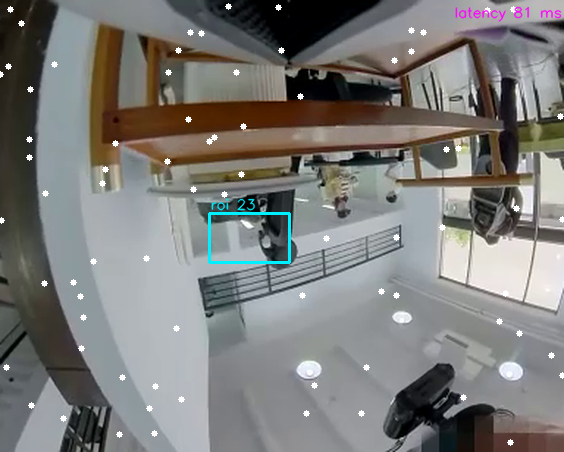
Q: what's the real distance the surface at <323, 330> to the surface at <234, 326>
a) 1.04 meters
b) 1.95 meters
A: b
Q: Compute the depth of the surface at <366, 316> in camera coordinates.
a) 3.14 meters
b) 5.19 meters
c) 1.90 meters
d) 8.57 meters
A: b
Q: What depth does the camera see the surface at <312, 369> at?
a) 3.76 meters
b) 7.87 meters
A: a
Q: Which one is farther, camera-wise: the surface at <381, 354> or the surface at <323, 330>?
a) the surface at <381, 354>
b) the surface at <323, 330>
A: b
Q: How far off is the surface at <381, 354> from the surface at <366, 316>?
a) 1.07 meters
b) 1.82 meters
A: a
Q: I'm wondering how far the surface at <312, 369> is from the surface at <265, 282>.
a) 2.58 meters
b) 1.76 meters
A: b
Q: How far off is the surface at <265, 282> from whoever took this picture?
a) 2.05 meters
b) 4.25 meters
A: b
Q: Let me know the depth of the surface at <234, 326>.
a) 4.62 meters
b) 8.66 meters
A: a
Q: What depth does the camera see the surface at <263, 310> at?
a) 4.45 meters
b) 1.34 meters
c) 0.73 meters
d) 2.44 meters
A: a
